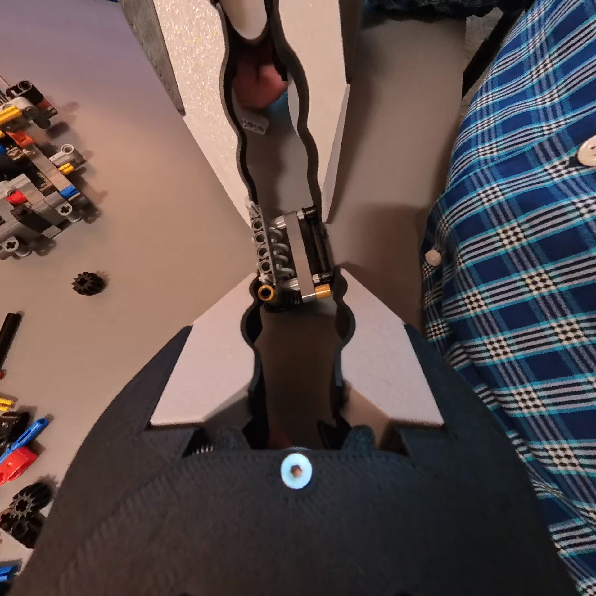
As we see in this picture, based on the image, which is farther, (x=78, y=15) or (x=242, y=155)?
(x=78, y=15)

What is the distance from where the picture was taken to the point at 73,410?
0.430 ft

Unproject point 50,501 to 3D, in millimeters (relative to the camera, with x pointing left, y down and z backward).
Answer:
(120, 99, -122)

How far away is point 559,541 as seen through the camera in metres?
0.101

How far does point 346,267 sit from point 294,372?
74 millimetres

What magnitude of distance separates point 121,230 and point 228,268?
0.072 m

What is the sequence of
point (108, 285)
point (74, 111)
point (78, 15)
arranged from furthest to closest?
point (78, 15) → point (74, 111) → point (108, 285)

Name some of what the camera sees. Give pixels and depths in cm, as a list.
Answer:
- blue plaid shirt (522,258): 9.6 cm
- small grey beam (255,124): 17.8 cm

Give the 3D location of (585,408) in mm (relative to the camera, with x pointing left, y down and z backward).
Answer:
(-97, 37, -84)

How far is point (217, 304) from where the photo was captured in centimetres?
10.3

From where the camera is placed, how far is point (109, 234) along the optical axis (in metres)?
0.155

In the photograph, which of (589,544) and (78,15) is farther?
(78,15)

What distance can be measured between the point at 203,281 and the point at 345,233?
97 mm

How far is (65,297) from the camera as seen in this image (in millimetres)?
145

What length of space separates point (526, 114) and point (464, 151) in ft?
0.080

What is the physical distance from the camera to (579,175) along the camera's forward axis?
87 mm

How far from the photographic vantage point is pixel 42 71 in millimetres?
180

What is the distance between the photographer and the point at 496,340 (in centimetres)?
10.0
